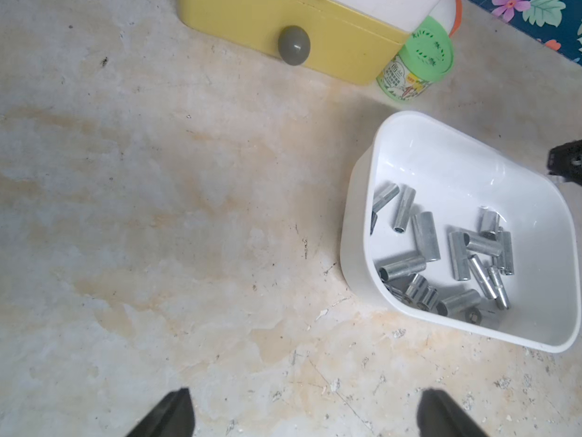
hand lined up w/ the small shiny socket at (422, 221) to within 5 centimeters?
No.
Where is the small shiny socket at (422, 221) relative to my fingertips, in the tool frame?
Right by 11.0 centimeters, down by 5.2 centimeters, forward by 22.6 centimeters.
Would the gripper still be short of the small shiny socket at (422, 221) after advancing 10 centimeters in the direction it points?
Yes.
